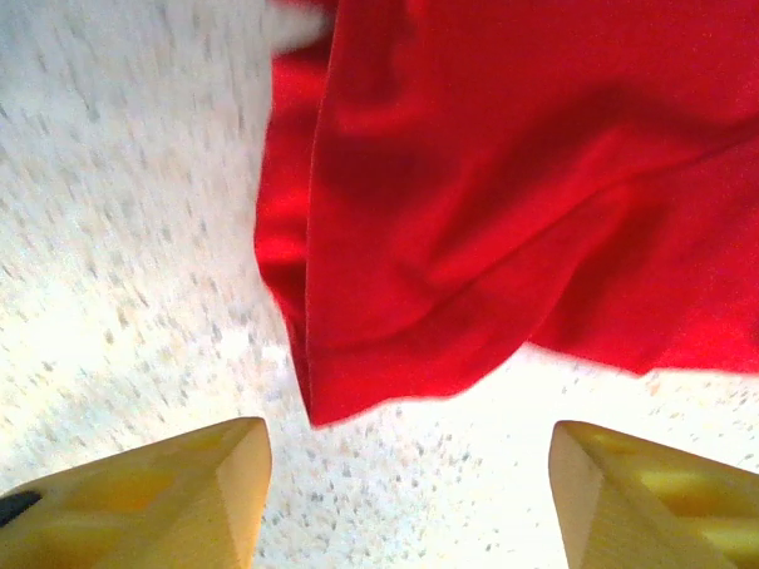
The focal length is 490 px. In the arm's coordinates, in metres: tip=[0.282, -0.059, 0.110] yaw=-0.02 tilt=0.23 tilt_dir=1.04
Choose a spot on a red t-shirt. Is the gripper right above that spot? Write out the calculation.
Red t-shirt: at (550, 158)
Going straight down, the gripper lands at: (385, 316)
Error right in the image ≈ 0.055 m
Error up in the image ≈ 0.049 m
Image right, in the arm's axes = (cos(yaw), sin(yaw)) = (cos(-0.02), sin(-0.02)) = (1.000, -0.020)
Image up, in the arm's axes = (-sin(yaw), cos(yaw)) = (0.020, 1.000)
Move = error right × image right + error up × image up = 0.055 × (1.000, -0.020) + 0.049 × (0.020, 1.000) = (0.056, 0.048) m
Goal = tip + move = (0.282, -0.059) + (0.056, 0.048) = (0.338, -0.011) m
Length of the move = √(0.056² + 0.048²) = 0.074 m
Lined up (within 0.02 m)? 0.074 ≥ 0.02, so no
